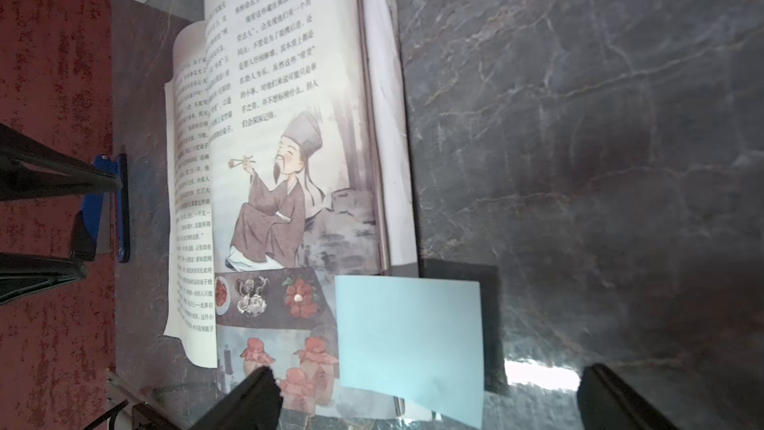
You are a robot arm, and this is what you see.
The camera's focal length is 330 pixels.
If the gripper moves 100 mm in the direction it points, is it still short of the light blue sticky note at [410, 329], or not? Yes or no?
no
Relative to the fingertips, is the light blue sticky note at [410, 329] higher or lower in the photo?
In the photo, the light blue sticky note at [410, 329] appears higher than the fingertips.
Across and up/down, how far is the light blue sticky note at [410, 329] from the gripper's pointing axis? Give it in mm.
Move 8 mm left and 32 mm down.
